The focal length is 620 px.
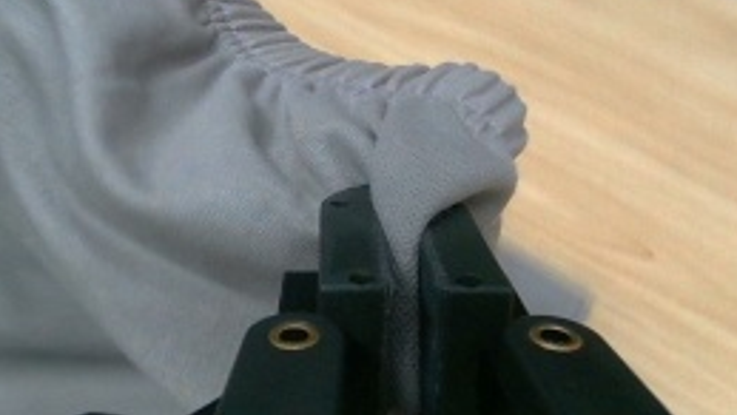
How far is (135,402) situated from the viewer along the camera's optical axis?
0.195 meters

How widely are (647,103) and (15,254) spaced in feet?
0.897

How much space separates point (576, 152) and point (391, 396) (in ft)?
0.678

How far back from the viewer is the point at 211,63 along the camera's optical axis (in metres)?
0.119

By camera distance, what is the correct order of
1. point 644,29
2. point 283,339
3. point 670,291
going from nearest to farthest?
point 283,339 → point 670,291 → point 644,29

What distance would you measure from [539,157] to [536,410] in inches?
8.40

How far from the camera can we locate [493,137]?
0.107 meters

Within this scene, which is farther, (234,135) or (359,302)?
(234,135)

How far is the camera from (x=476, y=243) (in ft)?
0.283

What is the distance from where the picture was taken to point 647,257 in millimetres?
237

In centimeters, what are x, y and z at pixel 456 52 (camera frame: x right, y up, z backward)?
(4.2, 7.5, -30.3)

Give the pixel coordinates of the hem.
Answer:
(351, 63)

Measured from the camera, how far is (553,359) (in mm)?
67

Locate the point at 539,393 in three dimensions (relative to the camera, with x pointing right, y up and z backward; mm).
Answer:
(17, -19, -62)

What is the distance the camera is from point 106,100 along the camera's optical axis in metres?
0.098

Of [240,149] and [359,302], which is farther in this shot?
[240,149]

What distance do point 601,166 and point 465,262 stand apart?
20.2 centimetres

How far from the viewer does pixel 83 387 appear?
0.647 ft
